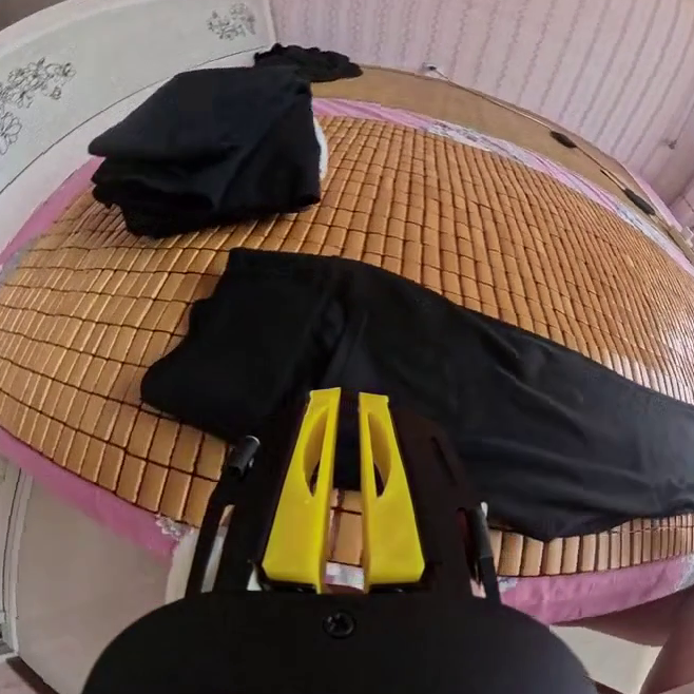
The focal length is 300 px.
Where along the depth axis is point (x=204, y=369), counting from the camera (centimetres)?
=> 24.2 centimeters.
point (x=169, y=396) or point (x=187, y=252) nearer to camera
=> Point (x=169, y=396).
Is point (x=610, y=445) out past 11 centimeters from the camera? Reply YES or NO.
=> YES.
How far off is point (x=396, y=181) from whoever took this picture (centimetres)?
=> 45.0 centimeters.
Which has the larger distance to the camera, point (x=490, y=159) or point (x=207, y=556)?
=> Point (x=490, y=159).
